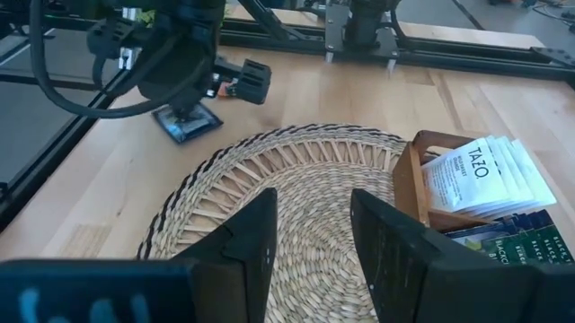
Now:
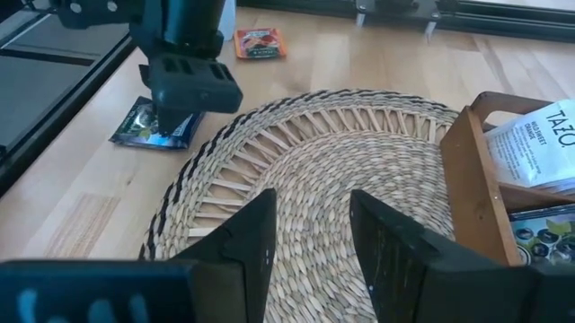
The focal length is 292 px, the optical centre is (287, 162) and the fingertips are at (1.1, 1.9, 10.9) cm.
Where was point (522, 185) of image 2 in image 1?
[447, 210]
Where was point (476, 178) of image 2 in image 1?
[413, 205]
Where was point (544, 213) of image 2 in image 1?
[467, 233]
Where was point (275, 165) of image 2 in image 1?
[248, 195]
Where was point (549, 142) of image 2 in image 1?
[468, 174]
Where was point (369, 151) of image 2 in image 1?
[331, 180]
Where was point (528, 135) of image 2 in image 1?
[455, 168]
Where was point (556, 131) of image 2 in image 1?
[474, 165]
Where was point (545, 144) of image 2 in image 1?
[466, 175]
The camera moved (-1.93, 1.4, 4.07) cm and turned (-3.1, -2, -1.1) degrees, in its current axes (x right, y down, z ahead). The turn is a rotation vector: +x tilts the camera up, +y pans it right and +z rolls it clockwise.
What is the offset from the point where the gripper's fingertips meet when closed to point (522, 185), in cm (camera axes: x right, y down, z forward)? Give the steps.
Same point in image 1: (447, 210)
Lens distortion: small
With the camera's turn undone = (447, 210) rotated by (3.1, 2, 1.1) degrees = (458, 198)
Parallax in x = 458 - 522 = -64 px
Pixels from centre = 458 - 287 = 171 px
Depth = (focal length · move right - pixels from centre · move ahead) / parallax = (292 · (-1.93) - 171 · 4.07) / (-64) = (-563.56 - 695.97) / (-64) = -1259.53 / (-64) = 19.7 cm
Right of the camera ≈ 16.0 cm
Down from the camera ≈ 1.6 cm
From the fingertips = (right, down, depth) - fingertips = (16.0, 1.6, 19.7) - (1.1, 1.9, 10.9) = (14.9, -0.3, 8.8) cm
Is that point where the fingertips would close? no
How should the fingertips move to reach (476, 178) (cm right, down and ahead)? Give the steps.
Same point in image 1: (413, 205)
Lens distortion: small
With the camera's turn undone = (413, 205) rotated by (3.1, 2, 1.1) degrees = (424, 192)
Parallax in x = 424 - 476 = -52 px
Pixels from centre = 424 - 287 = 137 px
Depth = (focal length · move right - pixels from centre · move ahead) / parallax = (292 · (-1.93) - 137 · 4.07) / (-52) = (-563.56 - 557.59) / (-52) = -1121.15 / (-52) = 21.6 cm
Right of the camera = (x - centre x) · depth / focal length = (476 - 287) · 21.6 / 292 = 14.0 cm
Down from the camera = (y - centre y) · depth / focal length = (178 - 162) · 21.6 / 292 = 1.2 cm
From the fingertips = (right, down, depth) - fingertips = (14.0, 1.2, 21.6) - (1.1, 1.9, 10.9) = (12.9, -0.7, 10.7) cm
Is that point where the fingertips would close? no
